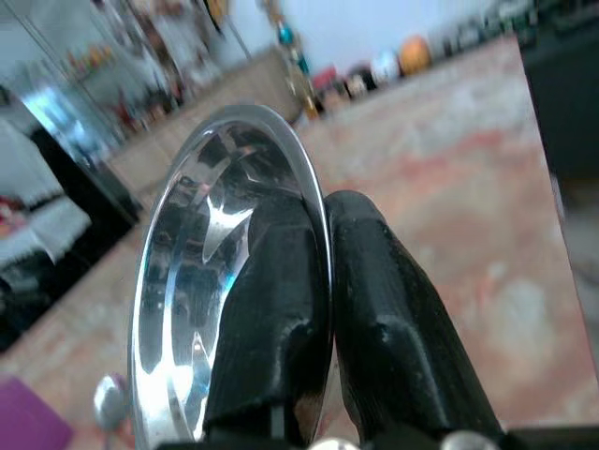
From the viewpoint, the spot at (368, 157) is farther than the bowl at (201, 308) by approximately 39.0 centimetres.
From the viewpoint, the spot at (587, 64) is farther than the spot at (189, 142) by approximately 67.8 centimetres.
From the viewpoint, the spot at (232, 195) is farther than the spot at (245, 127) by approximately 3.8 centimetres.
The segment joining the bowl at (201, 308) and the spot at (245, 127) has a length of 9.9 centimetres.
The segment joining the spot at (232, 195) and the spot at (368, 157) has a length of 43.9 centimetres.
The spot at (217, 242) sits 18.3 centimetres from the camera.
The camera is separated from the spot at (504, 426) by 19.4 centimetres.
